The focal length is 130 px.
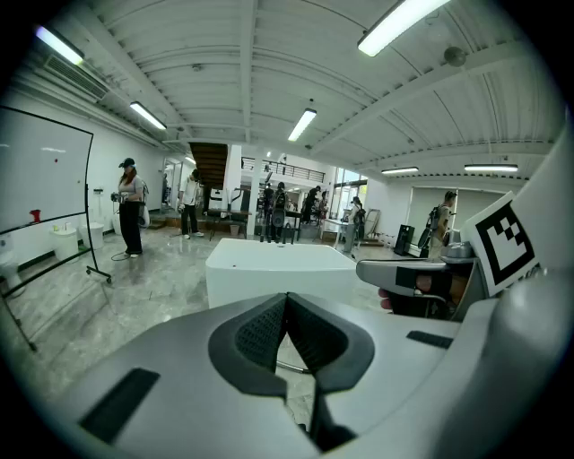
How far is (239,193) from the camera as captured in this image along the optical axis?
4.255m

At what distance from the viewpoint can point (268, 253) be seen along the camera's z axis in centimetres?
169.2

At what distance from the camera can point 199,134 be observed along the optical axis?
3.178 metres

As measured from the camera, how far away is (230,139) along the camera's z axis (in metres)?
3.500

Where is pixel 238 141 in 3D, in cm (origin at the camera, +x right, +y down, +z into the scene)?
(-148.4, -264.3, 356.7)

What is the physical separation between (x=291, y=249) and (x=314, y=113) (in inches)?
86.58

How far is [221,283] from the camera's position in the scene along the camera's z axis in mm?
1005

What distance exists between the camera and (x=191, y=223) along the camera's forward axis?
312.1 centimetres

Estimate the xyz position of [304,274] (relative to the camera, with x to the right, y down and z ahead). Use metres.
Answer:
(0.152, 0.412, 1.157)

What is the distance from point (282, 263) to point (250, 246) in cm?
46.6

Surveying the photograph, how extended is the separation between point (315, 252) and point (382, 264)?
1687mm

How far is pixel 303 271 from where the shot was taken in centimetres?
114.4

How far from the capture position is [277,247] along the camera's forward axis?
5.652ft

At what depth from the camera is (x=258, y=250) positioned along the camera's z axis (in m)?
1.667

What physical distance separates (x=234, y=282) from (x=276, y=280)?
353 mm

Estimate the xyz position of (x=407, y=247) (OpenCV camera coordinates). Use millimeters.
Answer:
(4593, 749, 4159)

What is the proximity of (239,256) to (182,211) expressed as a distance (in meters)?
2.412

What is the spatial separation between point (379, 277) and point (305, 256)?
1.645 meters
